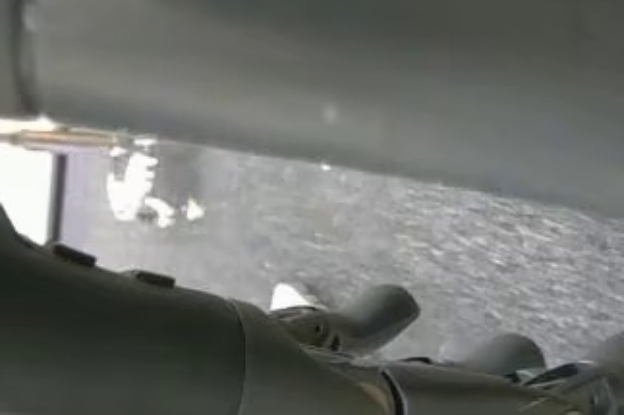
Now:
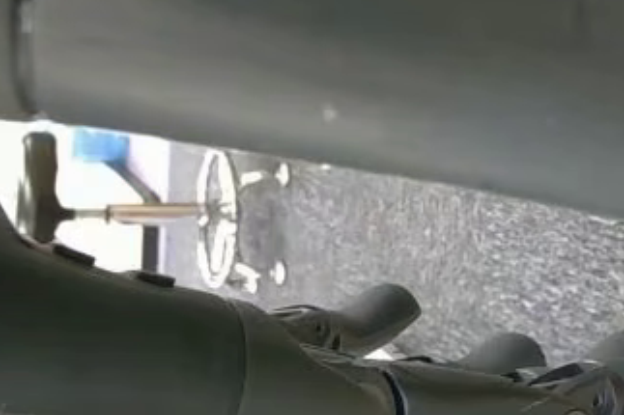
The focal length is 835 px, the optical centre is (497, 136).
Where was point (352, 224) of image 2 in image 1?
[269, 166]
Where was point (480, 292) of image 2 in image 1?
[391, 239]
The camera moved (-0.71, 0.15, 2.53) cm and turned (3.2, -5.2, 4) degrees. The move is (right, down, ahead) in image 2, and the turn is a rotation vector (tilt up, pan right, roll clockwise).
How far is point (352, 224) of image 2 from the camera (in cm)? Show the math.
In image 1: (269, 166)
Lens distortion: small
Corrected for the turn = (269, 166) rotated by (-3.2, 5.2, -4) degrees = (352, 225)
Shift in y = 225 − 224 = 1 px, too small to triangulate
Depth ≈ 139.6 cm
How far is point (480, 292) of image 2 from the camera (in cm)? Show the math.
In image 1: (391, 239)
Lens distortion: small
Corrected for the turn = (391, 239) rotated by (-3.2, 5.2, -4) degrees = (476, 290)
Shift in x = 476 − 480 = -4 px, too small to triangulate
Depth ≈ 106.0 cm
